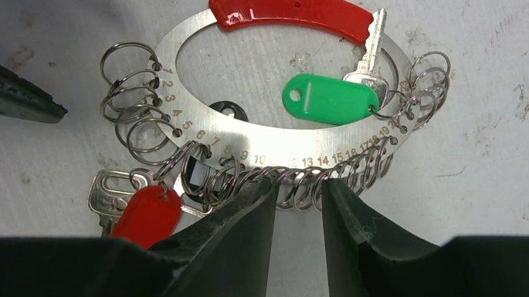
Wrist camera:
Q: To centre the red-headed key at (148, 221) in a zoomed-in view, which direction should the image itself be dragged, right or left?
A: Right.
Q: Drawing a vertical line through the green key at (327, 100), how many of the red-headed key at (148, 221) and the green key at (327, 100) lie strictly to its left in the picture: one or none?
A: One.
